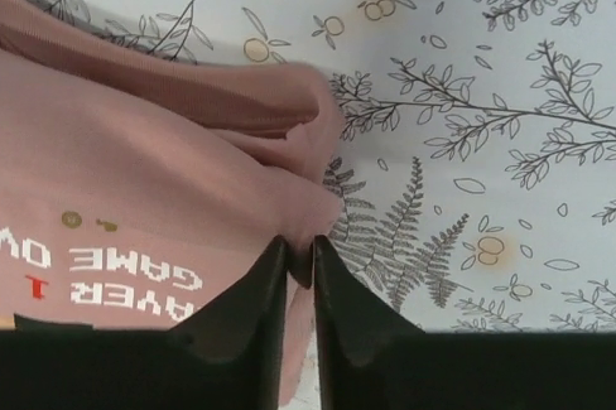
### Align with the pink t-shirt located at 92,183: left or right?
left

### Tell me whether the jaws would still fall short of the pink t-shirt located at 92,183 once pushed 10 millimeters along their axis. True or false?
true

